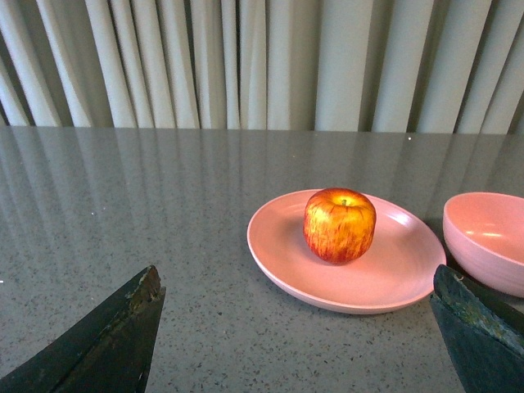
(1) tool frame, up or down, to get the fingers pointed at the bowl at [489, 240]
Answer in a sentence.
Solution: You'd move down.
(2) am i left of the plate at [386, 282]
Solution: yes
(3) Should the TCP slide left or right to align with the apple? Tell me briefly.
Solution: Going by the photo, right.
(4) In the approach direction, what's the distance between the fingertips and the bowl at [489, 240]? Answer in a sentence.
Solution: It's 21.2 centimetres.
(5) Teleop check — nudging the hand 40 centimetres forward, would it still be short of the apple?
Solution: no
